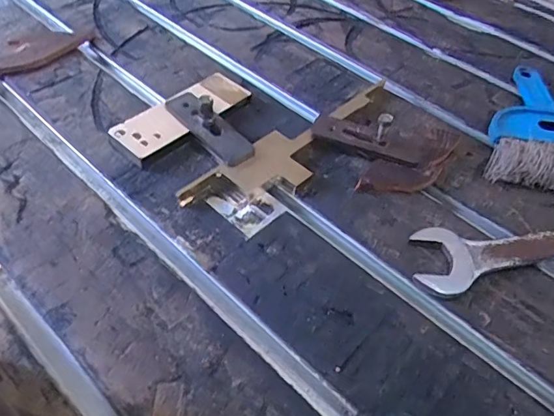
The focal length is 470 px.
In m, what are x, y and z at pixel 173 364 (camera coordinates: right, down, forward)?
(-0.063, 0.096, 0.291)

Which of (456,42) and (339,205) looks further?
(456,42)

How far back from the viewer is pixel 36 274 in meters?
0.32

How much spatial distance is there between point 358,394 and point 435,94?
0.34 meters

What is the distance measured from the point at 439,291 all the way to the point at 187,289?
6.95 inches

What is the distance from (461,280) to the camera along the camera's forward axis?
333 mm

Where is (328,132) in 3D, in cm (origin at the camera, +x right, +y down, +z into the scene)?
(4.6, -6.7, 42.3)

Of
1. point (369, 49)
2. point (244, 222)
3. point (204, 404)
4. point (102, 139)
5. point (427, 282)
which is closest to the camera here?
point (204, 404)

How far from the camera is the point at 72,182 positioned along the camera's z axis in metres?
0.39

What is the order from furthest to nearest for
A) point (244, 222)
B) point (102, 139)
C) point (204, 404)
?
1. point (102, 139)
2. point (244, 222)
3. point (204, 404)

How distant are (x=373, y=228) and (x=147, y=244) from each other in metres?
0.17

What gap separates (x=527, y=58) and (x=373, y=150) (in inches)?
11.21

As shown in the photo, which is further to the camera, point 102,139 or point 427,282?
point 102,139

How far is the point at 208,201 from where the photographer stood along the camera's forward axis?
384 mm

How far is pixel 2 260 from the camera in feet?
1.10

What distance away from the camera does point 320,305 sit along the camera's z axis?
0.32 metres

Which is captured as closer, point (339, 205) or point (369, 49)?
point (339, 205)

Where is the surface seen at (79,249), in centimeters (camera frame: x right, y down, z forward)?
(-14.2, 3.0, 34.2)

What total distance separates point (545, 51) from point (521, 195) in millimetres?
277

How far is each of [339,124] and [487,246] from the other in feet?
0.53

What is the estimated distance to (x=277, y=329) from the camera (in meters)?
0.31

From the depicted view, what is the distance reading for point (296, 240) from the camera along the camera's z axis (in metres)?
0.36

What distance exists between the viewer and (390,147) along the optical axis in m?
0.41
